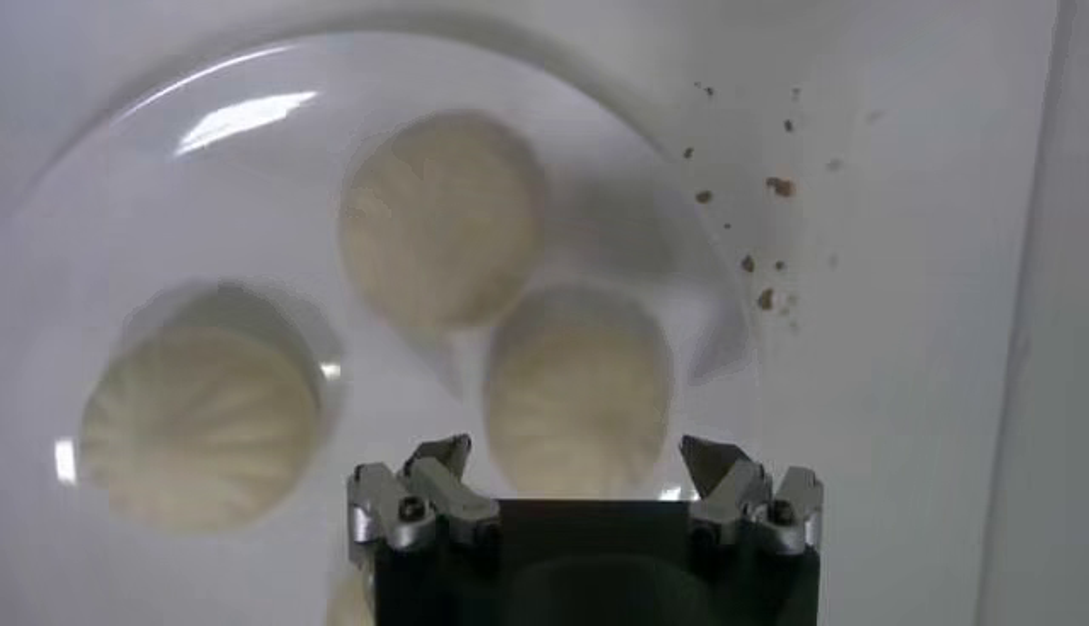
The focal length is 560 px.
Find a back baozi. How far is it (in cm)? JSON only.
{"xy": [579, 390], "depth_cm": 25.7}
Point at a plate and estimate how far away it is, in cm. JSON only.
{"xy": [205, 187], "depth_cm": 21.9}
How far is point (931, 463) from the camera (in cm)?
30.1
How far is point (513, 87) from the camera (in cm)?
23.3
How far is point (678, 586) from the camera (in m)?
0.130
